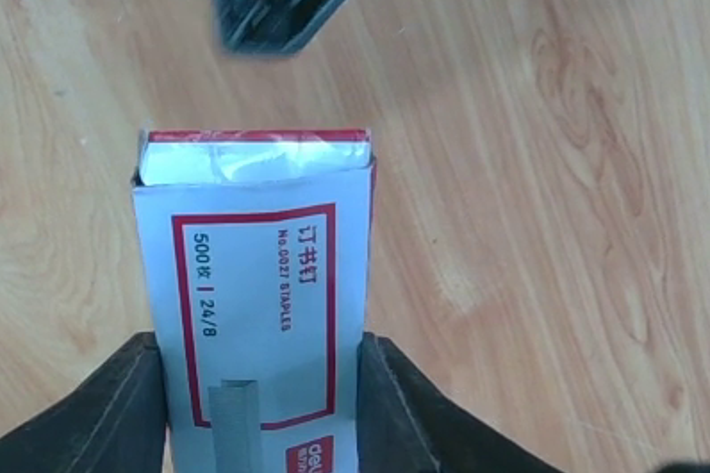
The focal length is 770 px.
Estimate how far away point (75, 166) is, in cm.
22.7
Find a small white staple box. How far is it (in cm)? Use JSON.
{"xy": [250, 199], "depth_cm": 12.0}
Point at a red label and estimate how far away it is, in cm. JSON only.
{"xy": [309, 457], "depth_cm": 14.6}
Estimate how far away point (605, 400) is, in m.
0.302
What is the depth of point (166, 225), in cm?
12.2
